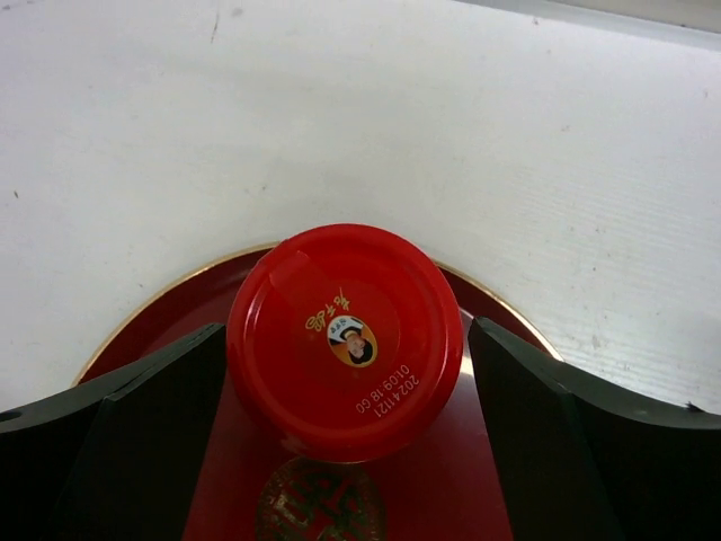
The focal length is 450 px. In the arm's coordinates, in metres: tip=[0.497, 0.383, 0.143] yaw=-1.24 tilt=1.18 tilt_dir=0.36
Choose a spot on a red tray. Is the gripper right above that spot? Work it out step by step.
Red tray: pixel (434, 490)
Going straight down, the gripper lands at: (347, 331)
Error right in the picture: about 0.033 m
Error up in the picture: about -0.065 m
Picture right, in the arm's axes = (cos(yaw), sin(yaw)) = (cos(-1.24), sin(-1.24)) = (0.325, -0.946)
Picture up, in the arm's axes = (-sin(yaw), cos(yaw)) = (0.946, 0.325)
Move = error right * picture right + error up * picture up = 0.033 * (0.325, -0.946) + (-0.065) * (0.946, 0.325) = (-0.051, -0.052) m
Target = tip + move = (0.497, 0.383) + (-0.051, -0.052) = (0.446, 0.331) m
Length of the move = sqrt((-0.051)^2 + (-0.052)^2) = 0.073 m
Lined up (within 0.02 m)? 0.073 >= 0.02, so no
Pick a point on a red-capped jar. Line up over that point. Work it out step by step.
Red-capped jar: pixel (346, 329)
Going straight down, the gripper lands at: (347, 331)
Error right in the picture: about 0.004 m
Error up in the picture: about -0.004 m
Picture right, in the arm's axes = (cos(yaw), sin(yaw)) = (cos(-1.24), sin(-1.24)) = (0.325, -0.946)
Picture up, in the arm's axes = (-sin(yaw), cos(yaw)) = (0.946, 0.325)
Move = error right * picture right + error up * picture up = 0.004 * (0.325, -0.946) + (-0.004) * (0.946, 0.325) = (-0.002, -0.005) m
Target = tip + move = (0.497, 0.383) + (-0.002, -0.005) = (0.495, 0.378) m
Length of the move = sqrt((-0.002)^2 + (-0.005)^2) = 0.005 m
Lined up already (within 0.02 m)? 0.005 < 0.02, so yes
